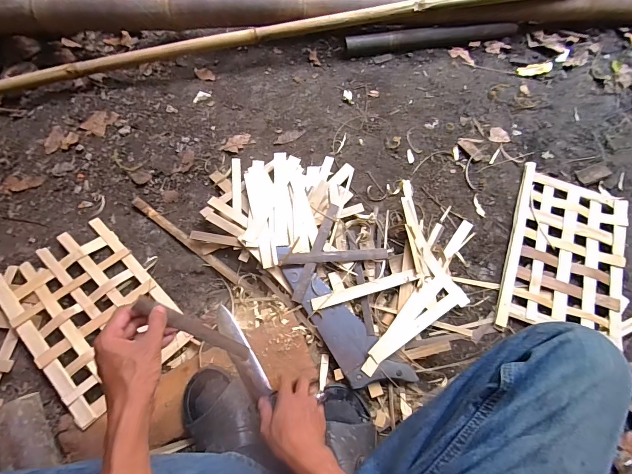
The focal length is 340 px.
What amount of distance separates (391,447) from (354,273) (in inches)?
11.99

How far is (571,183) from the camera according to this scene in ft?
2.583

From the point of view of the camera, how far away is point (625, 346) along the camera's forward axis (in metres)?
0.650

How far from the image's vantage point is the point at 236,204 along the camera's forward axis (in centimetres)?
74.6

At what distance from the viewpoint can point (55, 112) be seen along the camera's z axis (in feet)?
2.772

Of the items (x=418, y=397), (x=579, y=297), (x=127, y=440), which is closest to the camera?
(x=127, y=440)

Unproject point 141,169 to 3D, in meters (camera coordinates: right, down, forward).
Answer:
(-0.404, -0.157, 0.780)

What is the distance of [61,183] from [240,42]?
0.546 m

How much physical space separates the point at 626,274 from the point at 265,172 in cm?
78.8

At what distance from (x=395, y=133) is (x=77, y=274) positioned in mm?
769

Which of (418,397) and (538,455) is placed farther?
(418,397)

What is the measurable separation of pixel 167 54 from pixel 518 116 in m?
0.912

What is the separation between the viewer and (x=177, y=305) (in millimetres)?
699

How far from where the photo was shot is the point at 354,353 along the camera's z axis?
2.038ft

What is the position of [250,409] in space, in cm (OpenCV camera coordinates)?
(-11.2, 29.4, 57.4)

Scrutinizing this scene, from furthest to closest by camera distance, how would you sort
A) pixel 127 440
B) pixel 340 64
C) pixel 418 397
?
pixel 340 64
pixel 418 397
pixel 127 440

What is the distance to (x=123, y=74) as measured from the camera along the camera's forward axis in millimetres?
889

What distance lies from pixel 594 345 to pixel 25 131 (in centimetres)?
116.0

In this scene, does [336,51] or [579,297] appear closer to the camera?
[579,297]

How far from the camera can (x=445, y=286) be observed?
68.2 centimetres

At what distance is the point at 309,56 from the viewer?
919 millimetres

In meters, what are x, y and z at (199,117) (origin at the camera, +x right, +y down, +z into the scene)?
(-0.292, -0.299, 0.842)

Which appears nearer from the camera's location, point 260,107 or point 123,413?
point 123,413
